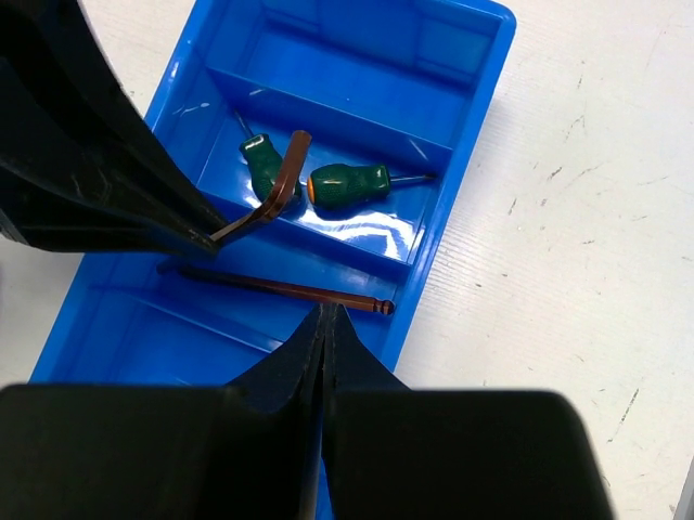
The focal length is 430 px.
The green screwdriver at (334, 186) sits 0.303 meters from the camera.
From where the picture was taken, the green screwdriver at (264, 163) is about 0.309 meters away.
